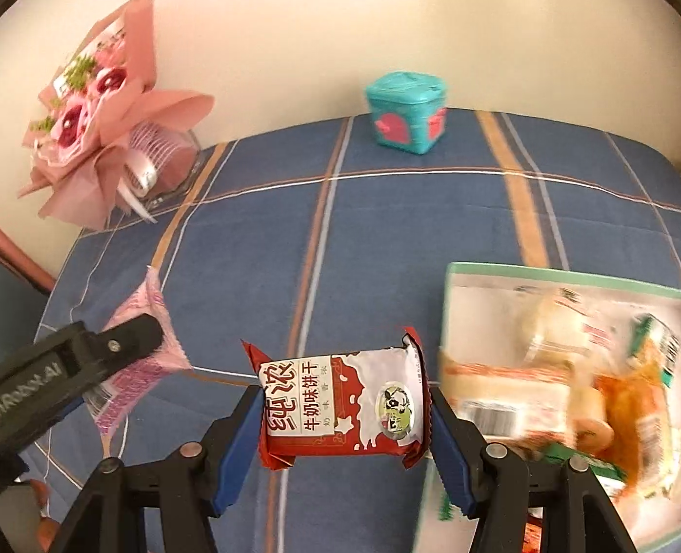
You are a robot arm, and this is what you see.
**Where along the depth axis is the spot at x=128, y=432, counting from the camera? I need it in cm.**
22.2

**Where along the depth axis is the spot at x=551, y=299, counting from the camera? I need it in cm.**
15.9

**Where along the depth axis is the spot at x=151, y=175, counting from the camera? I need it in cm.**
30.5

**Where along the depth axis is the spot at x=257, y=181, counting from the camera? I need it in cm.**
37.1

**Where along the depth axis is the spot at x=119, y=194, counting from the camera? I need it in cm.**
31.6

